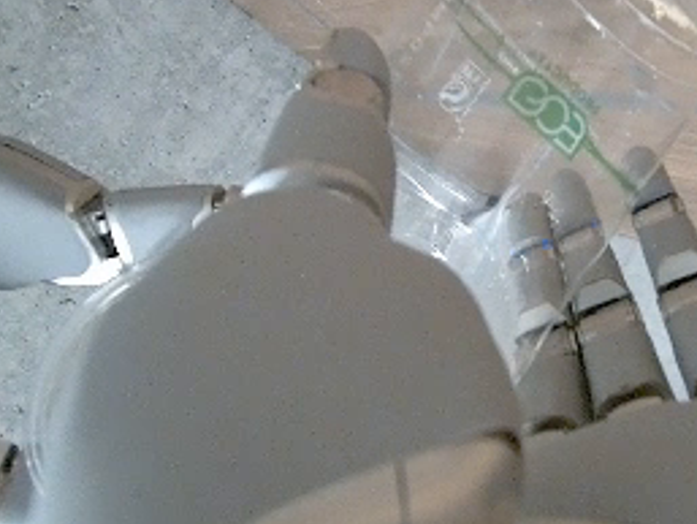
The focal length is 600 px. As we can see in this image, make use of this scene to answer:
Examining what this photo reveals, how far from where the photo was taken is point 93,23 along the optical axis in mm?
842

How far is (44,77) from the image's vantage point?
2.766 feet

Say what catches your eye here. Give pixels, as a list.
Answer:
- empty clear cup (584, 4)

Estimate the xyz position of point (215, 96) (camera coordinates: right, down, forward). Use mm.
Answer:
(-164, -206, 898)

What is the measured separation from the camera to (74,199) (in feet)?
0.674

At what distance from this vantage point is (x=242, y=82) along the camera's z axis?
35.51 inches

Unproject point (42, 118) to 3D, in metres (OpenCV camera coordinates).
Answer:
(-0.341, -0.158, 0.853)

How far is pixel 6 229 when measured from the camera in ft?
0.669

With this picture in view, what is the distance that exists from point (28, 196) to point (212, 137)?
2.372 feet

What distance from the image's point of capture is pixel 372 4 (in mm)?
530

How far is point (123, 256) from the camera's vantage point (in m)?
0.205

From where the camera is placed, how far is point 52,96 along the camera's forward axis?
0.850 meters
